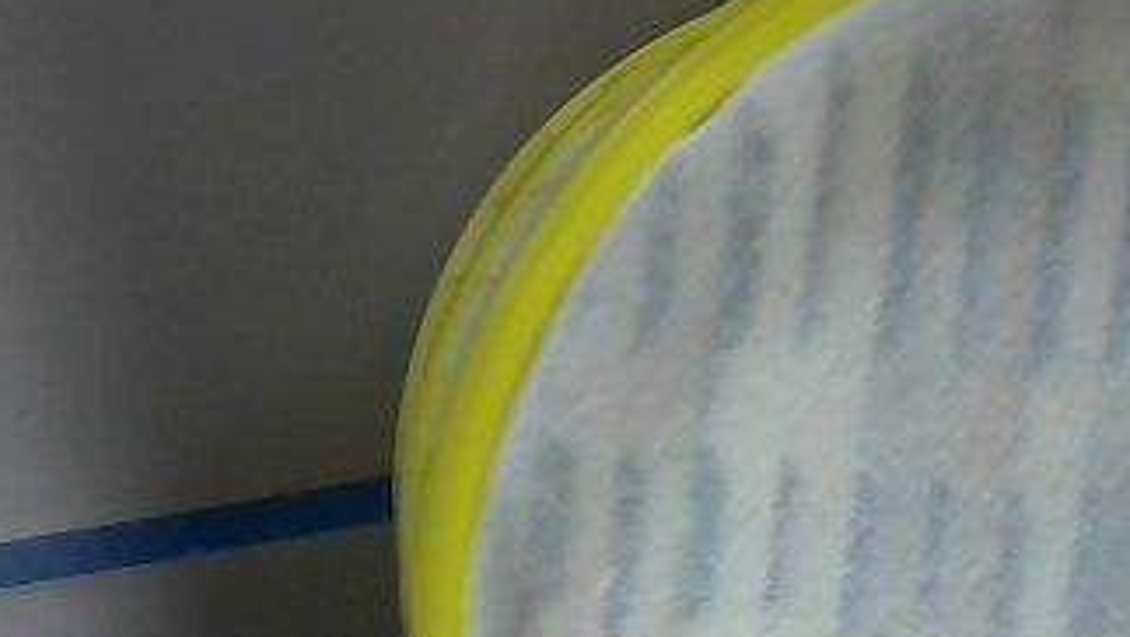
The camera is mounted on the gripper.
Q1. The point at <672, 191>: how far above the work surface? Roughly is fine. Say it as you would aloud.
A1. Nine centimetres.

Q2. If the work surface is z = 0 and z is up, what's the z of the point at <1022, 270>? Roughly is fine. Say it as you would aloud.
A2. Nine centimetres.

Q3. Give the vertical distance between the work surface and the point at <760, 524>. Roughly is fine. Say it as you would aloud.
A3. Nine centimetres.

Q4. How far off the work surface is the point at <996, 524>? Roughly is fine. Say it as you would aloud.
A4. Nine centimetres.

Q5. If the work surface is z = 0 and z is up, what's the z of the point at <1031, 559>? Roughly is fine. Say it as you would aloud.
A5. Nine centimetres.

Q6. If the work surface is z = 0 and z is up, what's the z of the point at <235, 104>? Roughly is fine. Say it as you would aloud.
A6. Zero centimetres.

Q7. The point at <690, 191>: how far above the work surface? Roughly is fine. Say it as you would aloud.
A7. Nine centimetres.

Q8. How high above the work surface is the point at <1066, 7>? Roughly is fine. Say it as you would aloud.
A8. Nine centimetres.

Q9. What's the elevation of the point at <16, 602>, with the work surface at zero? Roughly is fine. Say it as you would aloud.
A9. Zero centimetres.

